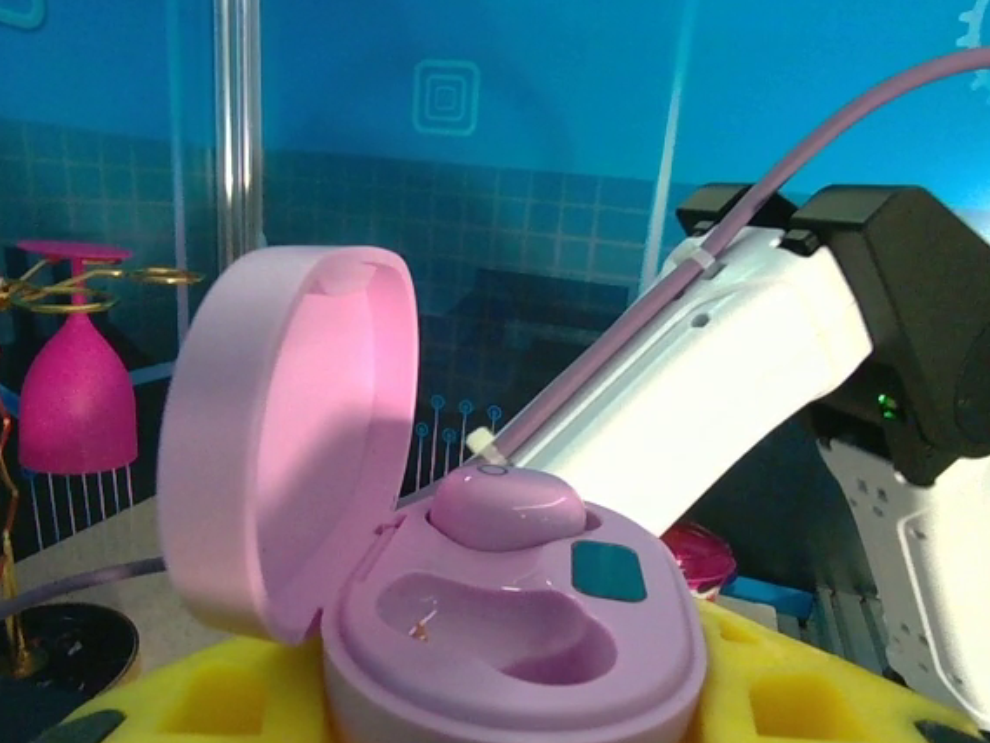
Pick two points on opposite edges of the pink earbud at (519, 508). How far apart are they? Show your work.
Real size ≈ 2.1 cm
Endpoints: (430, 508), (585, 508)
Apparent size = 585 − 430 = 155 px
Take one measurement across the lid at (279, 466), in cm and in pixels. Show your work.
Real size ≈ 3.7 cm
Endpoints: (246, 632), (323, 247)
Apparent size = √((323 − 246)² + (632 − 247)²) = 393 px
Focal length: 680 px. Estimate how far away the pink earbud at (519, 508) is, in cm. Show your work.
Depth = focal length × real size ÷ apparent size = 680 × 2.1 ÷ 155 = 9.2 cm
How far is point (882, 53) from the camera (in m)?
0.602
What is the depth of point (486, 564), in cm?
7.9
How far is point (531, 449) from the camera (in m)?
0.217
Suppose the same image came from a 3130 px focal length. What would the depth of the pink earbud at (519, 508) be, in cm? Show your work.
Depth = focal length × real size ÷ apparent size = 3130 × 2.1 ÷ 155 = 42.4 cm
